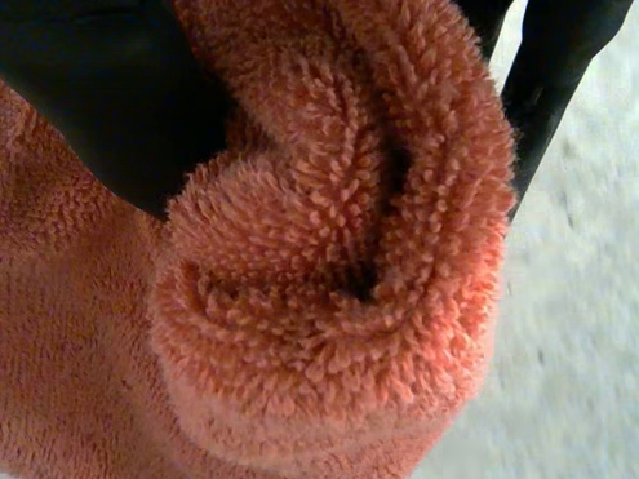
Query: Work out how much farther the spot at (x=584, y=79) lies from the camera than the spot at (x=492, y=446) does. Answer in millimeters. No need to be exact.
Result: 112
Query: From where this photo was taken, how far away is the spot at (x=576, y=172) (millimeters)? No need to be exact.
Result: 528
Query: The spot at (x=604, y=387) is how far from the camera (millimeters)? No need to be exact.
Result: 471
